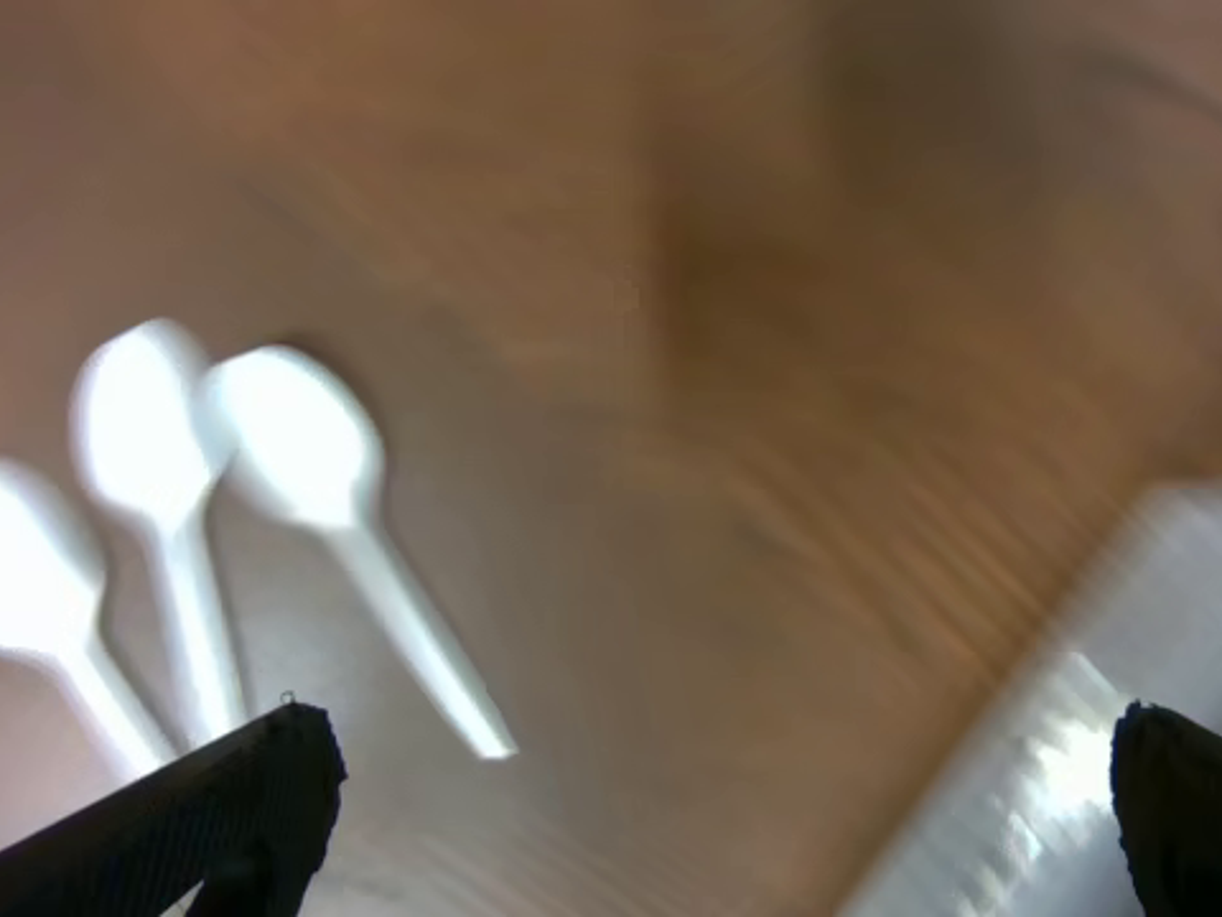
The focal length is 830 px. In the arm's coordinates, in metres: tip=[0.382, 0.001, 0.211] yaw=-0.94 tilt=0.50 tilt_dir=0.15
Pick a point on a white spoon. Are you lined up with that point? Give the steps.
White spoon: pixel (306, 472)
Spot straight below the gripper: (568, 536)
Offset right in the picture ≈ -0.093 m
Offset up in the picture ≈ 0.024 m
Picture right, in the arm's axes = (cos(yaw), sin(yaw)) = (cos(-0.94), sin(-0.94)) = (0.590, -0.808)
Picture up, in the arm's axes = (-sin(yaw), cos(yaw)) = (0.808, 0.590)
Move = offset right · picture right + offset up · picture up = -0.093 · (0.590, -0.808) + 0.024 · (0.808, 0.590) = (-0.035, 0.089) m
New position = tip + move = (0.382, 0.001) + (-0.035, 0.089) = (0.347, 0.090) m
Length of the move = √((-0.035)² + 0.089²) = 0.096 m
Lined up (within 0.02 m)? 0.096 ≥ 0.02, so no
